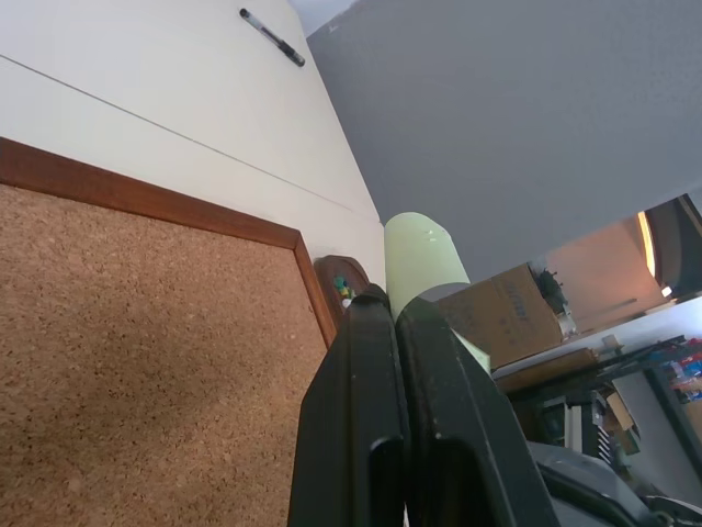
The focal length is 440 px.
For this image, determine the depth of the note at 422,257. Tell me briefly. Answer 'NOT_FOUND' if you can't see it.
Approximately 3.9 inches.
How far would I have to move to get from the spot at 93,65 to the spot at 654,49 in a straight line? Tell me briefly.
Estimated: 31.4 inches.
